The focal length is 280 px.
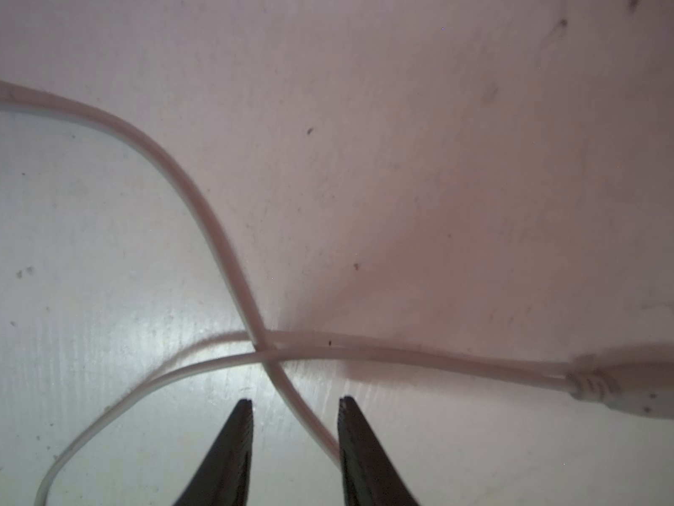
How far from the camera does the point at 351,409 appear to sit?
94 millimetres

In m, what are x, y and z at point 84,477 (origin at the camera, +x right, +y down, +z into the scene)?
(-0.121, 0.101, 0.119)

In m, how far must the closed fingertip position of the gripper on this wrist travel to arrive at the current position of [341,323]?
0.032

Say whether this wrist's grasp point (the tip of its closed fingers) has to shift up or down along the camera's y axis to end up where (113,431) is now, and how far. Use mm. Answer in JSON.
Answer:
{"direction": "down", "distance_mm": 25}

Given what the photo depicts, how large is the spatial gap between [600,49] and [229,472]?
0.138 metres

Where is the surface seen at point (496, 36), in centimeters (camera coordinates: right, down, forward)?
(4.3, -5.6, 8.5)

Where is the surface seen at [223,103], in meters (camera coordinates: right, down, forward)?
(-0.037, -0.045, 0.086)

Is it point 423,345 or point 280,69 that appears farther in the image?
point 423,345

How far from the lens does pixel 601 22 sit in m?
0.086

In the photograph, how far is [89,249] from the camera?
9.5 centimetres

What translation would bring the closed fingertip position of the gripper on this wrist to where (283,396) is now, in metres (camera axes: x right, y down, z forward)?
(-0.006, 0.003, 0.017)

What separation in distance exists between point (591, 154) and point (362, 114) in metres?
0.066

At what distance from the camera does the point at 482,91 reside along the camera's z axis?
88mm

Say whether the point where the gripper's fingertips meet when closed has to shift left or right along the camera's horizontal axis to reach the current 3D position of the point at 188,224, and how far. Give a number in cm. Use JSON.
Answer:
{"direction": "left", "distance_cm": 3.8}

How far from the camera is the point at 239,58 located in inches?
3.28

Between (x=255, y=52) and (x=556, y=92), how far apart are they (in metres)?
0.087

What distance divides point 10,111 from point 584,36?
0.589ft

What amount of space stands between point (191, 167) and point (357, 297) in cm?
7.1

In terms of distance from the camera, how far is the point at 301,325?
10.4cm

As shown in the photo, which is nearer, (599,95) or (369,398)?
(599,95)

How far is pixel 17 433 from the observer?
4.46 inches

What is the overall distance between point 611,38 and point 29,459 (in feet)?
0.879

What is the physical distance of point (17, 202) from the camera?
9.0 centimetres

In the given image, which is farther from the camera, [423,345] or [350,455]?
[423,345]

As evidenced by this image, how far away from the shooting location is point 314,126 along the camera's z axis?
3.49 inches
